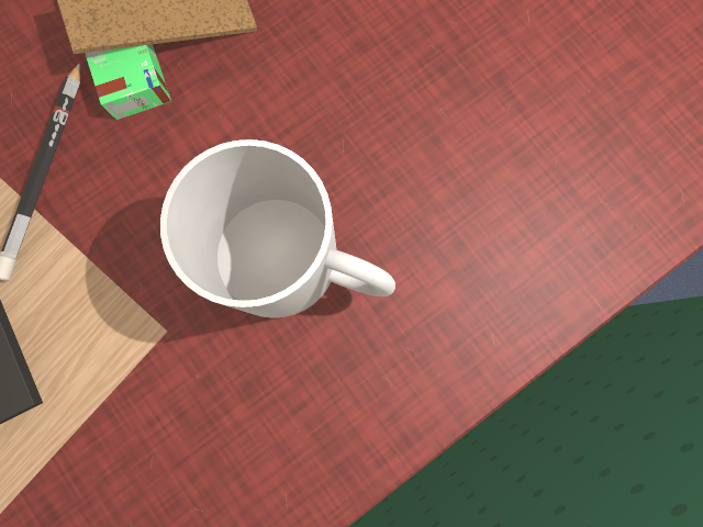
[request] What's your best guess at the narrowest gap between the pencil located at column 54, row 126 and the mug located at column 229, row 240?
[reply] approx. 0.116 meters
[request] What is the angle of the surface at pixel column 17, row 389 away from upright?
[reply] approx. 90 deg
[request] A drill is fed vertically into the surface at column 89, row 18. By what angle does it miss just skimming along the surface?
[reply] approx. 72 deg
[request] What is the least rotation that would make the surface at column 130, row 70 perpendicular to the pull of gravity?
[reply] approx. 0 deg
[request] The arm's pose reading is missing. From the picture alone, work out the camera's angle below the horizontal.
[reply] approx. 81 deg
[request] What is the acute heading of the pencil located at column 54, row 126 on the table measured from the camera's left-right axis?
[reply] approx. 75 deg
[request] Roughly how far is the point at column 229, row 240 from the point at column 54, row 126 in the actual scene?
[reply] approx. 0.135 meters
